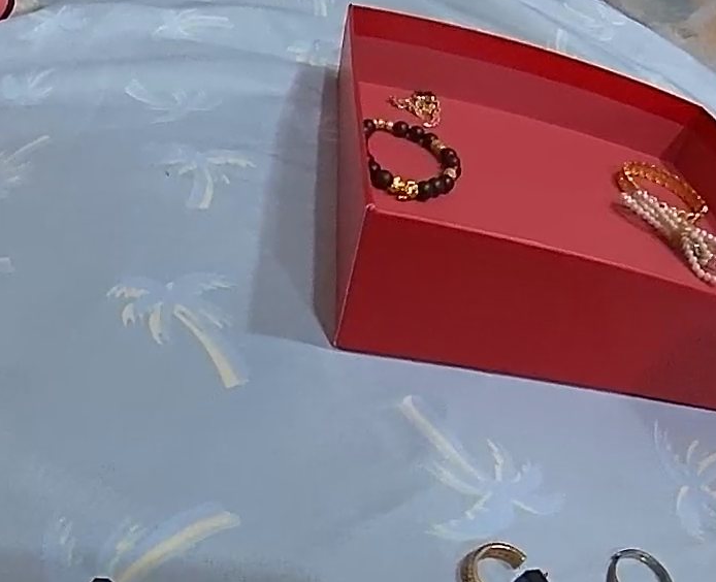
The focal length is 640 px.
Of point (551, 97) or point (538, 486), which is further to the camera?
point (551, 97)

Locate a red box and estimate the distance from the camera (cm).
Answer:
(572,321), 18.0 cm

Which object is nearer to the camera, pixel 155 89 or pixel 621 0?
pixel 155 89

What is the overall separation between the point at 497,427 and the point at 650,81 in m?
0.366

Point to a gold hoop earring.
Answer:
(486,574)

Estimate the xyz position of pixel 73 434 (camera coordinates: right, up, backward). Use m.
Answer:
(-0.071, -0.034, -0.143)

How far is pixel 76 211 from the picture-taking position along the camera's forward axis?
221 millimetres

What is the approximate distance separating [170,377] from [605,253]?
19.9cm

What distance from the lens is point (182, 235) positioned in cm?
21.8

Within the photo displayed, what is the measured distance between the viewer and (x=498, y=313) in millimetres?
178

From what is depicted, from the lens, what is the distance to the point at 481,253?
16.5cm

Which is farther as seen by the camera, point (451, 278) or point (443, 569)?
point (451, 278)

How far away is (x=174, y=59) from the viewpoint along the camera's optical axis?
0.340 m

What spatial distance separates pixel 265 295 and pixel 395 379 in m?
0.050

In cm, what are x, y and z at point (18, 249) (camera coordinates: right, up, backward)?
(-11.5, 1.8, -19.6)

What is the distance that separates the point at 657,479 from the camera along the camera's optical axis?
17.4cm

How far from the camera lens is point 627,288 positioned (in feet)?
0.562

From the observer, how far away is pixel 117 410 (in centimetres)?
15.2

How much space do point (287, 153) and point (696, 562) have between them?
0.756ft
